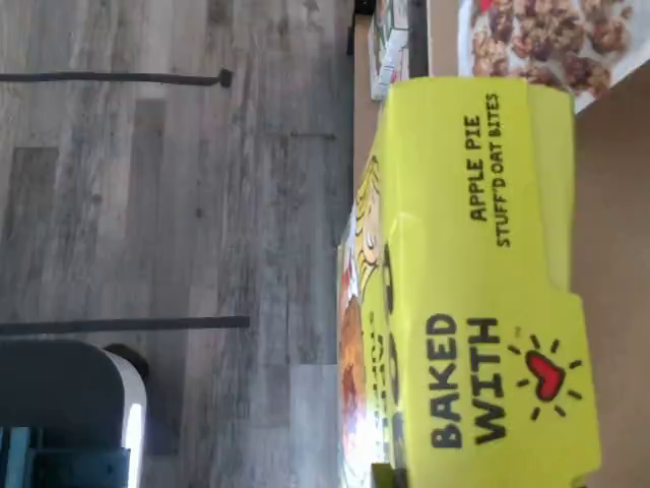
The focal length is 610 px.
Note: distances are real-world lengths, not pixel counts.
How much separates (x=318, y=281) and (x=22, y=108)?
0.64 meters

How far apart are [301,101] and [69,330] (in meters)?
0.57

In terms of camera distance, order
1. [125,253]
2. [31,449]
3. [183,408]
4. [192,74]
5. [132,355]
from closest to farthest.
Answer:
[31,449] → [132,355] → [183,408] → [125,253] → [192,74]

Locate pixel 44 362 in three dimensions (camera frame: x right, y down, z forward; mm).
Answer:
(-317, 117, 676)

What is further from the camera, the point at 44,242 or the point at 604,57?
the point at 44,242

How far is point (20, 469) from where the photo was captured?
59.0 centimetres

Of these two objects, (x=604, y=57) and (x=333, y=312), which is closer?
(x=604, y=57)

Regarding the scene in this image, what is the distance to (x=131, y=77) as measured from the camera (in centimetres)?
115.9

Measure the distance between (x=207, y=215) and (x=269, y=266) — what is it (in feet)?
0.48

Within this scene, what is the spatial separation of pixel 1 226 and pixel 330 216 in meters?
0.57

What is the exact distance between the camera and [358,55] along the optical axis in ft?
3.61

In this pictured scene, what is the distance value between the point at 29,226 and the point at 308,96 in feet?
1.79

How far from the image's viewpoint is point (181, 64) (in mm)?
1169

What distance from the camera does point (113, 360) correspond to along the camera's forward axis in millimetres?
692

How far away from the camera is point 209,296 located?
1041 mm

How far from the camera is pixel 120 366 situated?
0.70 metres

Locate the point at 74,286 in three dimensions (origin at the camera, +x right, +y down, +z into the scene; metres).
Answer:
(-0.437, 0.052, 1.038)

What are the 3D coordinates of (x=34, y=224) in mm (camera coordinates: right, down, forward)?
(-519, -54, 1069)

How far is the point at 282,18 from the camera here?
1.20m

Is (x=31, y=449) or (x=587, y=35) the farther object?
(x=31, y=449)

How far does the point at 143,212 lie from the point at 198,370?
0.970ft

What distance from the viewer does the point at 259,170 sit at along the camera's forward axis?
1110 millimetres

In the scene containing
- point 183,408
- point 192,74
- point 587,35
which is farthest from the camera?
point 192,74
